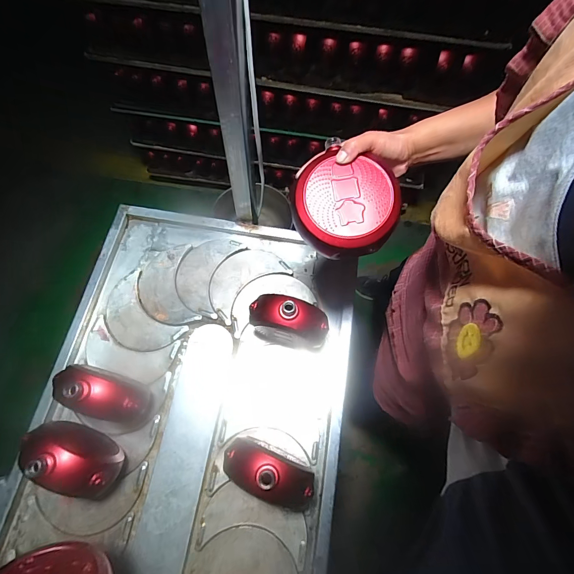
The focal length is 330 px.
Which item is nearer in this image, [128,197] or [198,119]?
[198,119]

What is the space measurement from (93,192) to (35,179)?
206 mm

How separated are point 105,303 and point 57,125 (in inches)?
38.35

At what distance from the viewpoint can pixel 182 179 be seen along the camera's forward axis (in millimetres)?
1538

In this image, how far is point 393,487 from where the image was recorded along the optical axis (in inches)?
47.21

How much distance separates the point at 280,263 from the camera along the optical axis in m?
0.70

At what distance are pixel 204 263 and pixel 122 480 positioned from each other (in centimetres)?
42.5

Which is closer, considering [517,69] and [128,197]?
[517,69]

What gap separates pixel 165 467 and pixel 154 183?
1.40 metres

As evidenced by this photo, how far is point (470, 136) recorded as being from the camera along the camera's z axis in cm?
41.0

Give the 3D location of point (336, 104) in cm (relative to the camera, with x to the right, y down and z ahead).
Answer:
(16.1, -59.6, 106.6)

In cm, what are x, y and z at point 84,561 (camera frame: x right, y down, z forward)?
(-23.7, 32.1, 38.3)

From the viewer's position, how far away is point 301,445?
1.936 feet

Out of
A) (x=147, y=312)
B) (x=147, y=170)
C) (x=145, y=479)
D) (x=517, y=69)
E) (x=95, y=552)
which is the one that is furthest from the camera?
(x=147, y=170)

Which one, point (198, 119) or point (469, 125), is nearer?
point (469, 125)

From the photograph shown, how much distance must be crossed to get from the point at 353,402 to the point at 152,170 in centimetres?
134.5

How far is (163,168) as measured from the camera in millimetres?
1484

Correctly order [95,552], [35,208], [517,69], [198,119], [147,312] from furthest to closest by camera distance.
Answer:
[35,208]
[198,119]
[147,312]
[95,552]
[517,69]

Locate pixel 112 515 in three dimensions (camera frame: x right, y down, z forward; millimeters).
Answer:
(-291, 382, 545)

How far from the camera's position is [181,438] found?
0.58m

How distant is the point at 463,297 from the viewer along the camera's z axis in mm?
277

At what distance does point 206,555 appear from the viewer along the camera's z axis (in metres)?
0.53

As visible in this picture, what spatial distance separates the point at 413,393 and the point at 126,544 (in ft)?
1.70
